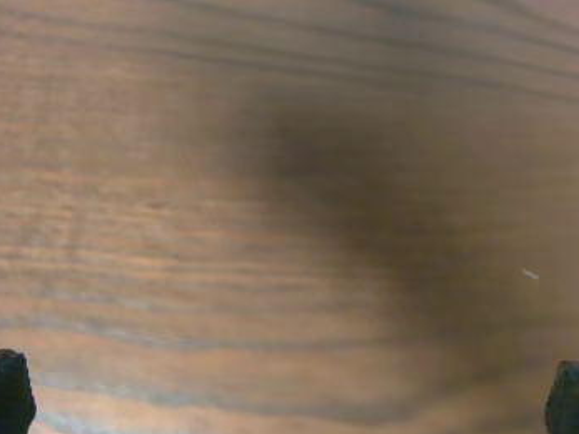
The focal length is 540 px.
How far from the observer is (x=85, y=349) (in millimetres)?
256

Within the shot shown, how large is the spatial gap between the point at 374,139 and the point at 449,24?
0.088 metres

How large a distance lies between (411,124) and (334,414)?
0.158 m

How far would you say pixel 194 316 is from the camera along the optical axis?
265 mm

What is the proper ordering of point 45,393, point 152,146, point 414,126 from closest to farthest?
point 45,393, point 152,146, point 414,126

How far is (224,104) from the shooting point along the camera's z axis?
289mm

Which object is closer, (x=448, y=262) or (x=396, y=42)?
(x=448, y=262)

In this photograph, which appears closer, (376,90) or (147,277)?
(147,277)

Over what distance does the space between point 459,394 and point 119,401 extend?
0.166m

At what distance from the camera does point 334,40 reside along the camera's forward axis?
0.999 ft

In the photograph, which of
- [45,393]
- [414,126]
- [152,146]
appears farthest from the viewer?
[414,126]

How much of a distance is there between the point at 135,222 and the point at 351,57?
14.9cm

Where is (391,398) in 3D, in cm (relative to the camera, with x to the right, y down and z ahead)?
(5.0, 8.9, 27.0)

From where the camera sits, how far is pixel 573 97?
0.318 meters

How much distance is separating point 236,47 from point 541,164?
7.23 inches

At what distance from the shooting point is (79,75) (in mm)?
281

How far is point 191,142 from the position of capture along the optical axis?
0.282 metres

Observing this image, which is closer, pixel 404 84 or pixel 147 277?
pixel 147 277

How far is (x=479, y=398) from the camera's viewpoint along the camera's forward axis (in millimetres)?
276

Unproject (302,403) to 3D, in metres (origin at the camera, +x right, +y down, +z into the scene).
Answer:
(0.006, 0.090, 0.264)

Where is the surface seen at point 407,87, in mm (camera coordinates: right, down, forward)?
(67, -73, 305)

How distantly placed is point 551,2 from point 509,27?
0.115ft

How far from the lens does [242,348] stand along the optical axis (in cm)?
26.5
